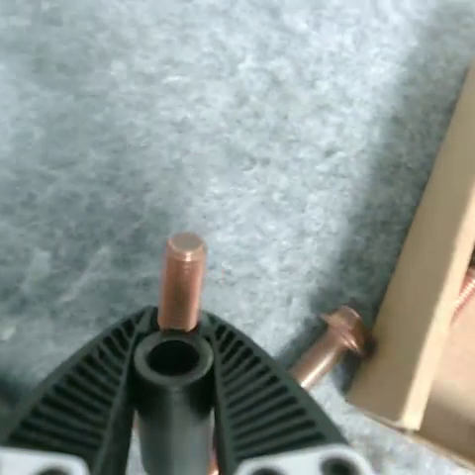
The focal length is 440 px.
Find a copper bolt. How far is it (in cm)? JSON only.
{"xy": [182, 265], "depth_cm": 9.6}
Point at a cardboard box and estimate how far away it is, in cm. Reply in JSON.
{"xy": [427, 277], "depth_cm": 13.9}
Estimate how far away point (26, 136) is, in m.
0.172
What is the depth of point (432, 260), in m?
0.141
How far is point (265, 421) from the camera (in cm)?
8.4
